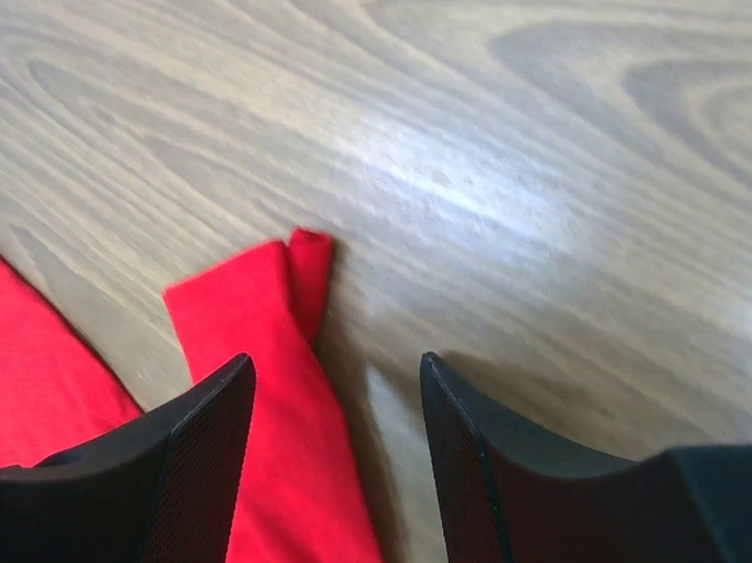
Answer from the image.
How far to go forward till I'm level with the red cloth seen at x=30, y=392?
6.9cm.
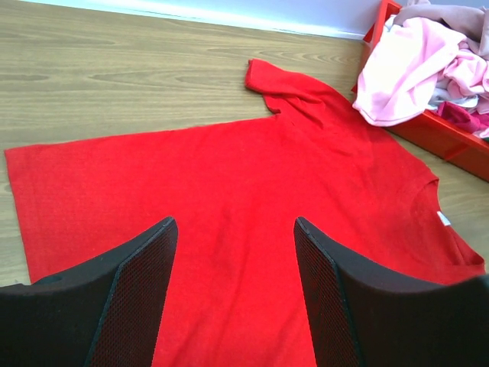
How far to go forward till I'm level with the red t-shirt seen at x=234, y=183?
18.8cm.
